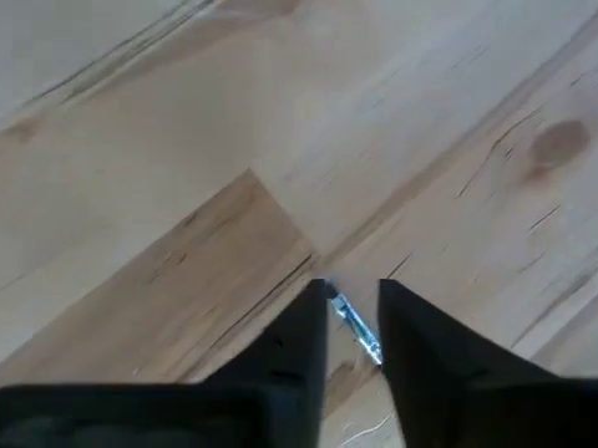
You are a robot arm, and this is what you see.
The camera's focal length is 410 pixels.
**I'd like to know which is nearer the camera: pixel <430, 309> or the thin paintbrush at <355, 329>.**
pixel <430, 309>

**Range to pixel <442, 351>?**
6.5 centimeters

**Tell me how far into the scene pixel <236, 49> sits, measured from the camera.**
12.6 centimeters

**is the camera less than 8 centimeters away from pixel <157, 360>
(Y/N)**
N

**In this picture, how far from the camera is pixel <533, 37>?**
14.7 centimeters

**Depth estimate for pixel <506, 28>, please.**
14.4 centimeters

